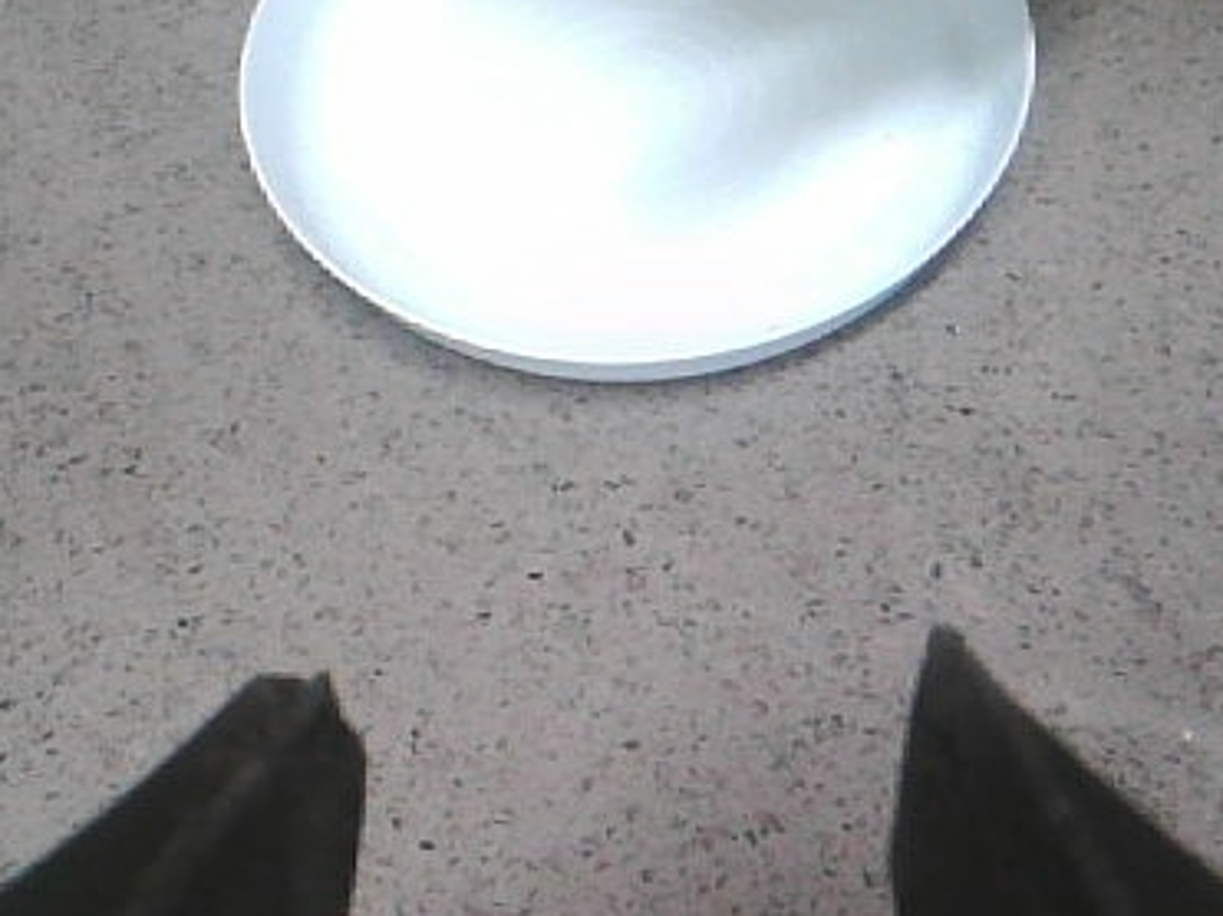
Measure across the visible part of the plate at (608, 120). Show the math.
Real size ≈ 17.5 cm
Edge pixels: (262, 0), (961, 228)
Apparent size = √((961 - 262)² + (228 - 0)²) = 735 px
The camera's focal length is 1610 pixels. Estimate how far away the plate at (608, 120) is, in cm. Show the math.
Depth = focal length × real size / apparent size = 1610 × 17.5 / 735 = 38.3 cm
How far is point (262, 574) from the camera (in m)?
0.327
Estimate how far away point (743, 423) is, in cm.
33.9
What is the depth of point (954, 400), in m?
0.338
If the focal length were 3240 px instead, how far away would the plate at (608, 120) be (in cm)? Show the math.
Depth = focal length × real size / apparent size = 3240 × 17.5 / 735 = 77.1 cm
